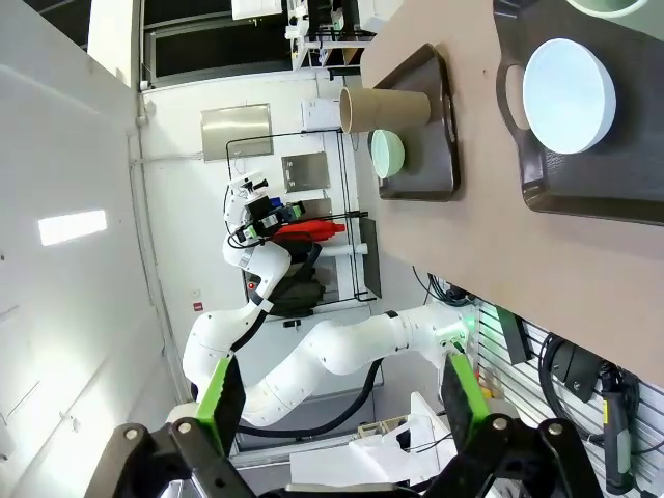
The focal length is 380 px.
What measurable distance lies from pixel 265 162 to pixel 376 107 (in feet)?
12.307

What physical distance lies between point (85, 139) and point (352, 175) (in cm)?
294.4

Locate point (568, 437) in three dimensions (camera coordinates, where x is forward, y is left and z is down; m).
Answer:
(0.081, -0.063, 0.049)

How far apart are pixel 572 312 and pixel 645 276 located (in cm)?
12.5

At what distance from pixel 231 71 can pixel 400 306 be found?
321.0 cm

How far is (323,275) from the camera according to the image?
175.55 inches

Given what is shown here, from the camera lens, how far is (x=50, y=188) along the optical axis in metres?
2.137

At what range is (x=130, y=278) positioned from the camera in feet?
11.123

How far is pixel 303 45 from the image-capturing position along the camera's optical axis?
2.796 metres

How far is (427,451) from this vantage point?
1.031m

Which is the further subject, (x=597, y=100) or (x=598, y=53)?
(x=598, y=53)

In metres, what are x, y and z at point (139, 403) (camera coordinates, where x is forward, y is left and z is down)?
(3.073, 1.887, 1.381)

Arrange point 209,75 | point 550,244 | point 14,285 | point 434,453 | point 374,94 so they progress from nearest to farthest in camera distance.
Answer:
point 550,244
point 374,94
point 434,453
point 14,285
point 209,75

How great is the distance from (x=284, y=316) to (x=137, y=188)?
2261 mm

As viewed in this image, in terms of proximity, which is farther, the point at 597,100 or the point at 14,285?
the point at 14,285

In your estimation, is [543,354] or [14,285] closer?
[543,354]

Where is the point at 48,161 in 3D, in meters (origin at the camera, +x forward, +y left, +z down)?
(2.096, 2.096, -0.705)

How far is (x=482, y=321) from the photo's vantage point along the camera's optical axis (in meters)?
0.860

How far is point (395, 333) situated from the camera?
0.909 metres

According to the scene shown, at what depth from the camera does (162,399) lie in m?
3.604

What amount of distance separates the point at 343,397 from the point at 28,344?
146.48 inches

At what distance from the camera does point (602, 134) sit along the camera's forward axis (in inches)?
10.30

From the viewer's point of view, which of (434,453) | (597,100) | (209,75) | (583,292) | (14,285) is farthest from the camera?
(209,75)
